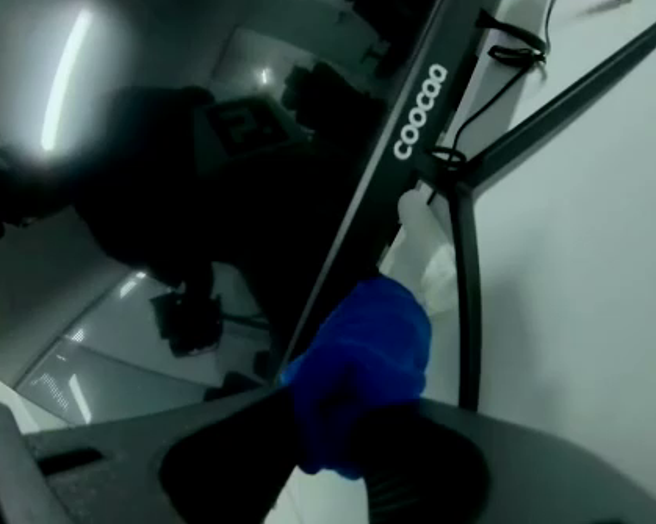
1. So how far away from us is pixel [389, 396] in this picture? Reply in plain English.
Approximately 81 millimeters.
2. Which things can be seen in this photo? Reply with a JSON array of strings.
["monitor", "blue cloth", "black cable", "black stand legs", "white crumpled item", "white surface", "gripper"]
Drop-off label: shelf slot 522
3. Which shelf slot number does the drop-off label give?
Slot 522
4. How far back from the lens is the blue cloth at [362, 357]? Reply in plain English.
Roughly 82 millimeters.
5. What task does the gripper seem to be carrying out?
It seems to be wiping a monitor with a blue cloth.
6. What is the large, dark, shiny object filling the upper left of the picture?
A monitor screen
